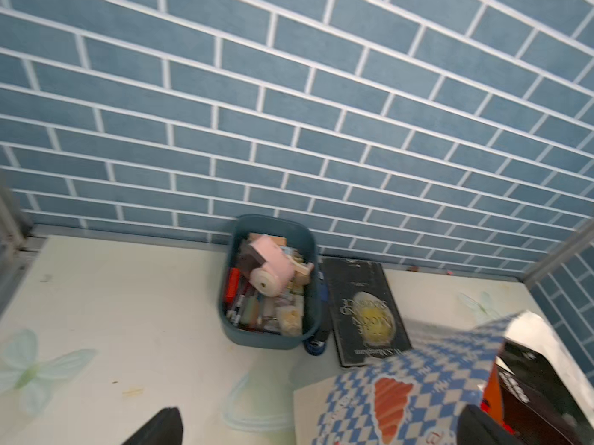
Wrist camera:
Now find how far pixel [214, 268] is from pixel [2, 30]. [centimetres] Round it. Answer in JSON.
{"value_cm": 38}
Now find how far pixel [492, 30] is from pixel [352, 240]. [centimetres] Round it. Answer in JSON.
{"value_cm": 41}
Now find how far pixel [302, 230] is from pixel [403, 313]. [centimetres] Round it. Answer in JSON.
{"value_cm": 28}
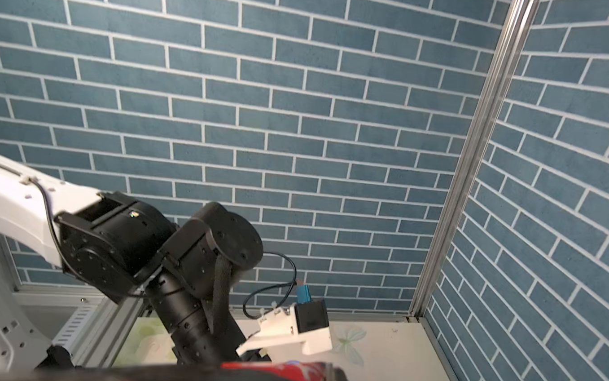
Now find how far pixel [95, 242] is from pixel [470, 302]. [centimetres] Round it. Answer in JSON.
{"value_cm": 71}
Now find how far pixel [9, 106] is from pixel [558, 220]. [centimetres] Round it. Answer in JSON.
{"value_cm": 98}
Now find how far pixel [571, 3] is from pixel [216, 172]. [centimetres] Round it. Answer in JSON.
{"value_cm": 69}
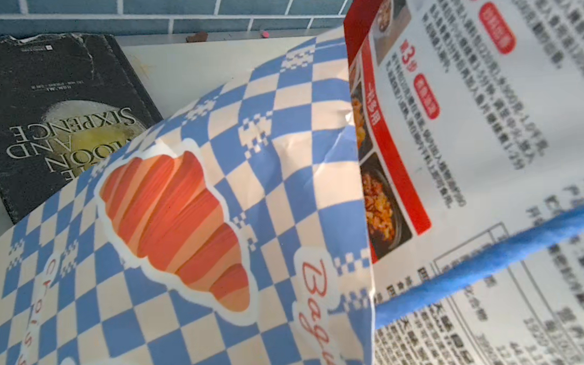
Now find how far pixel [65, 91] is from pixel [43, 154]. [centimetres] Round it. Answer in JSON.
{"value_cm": 7}
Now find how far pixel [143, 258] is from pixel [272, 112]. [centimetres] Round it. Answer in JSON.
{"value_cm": 7}
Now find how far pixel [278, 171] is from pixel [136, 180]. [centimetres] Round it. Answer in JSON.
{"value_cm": 7}
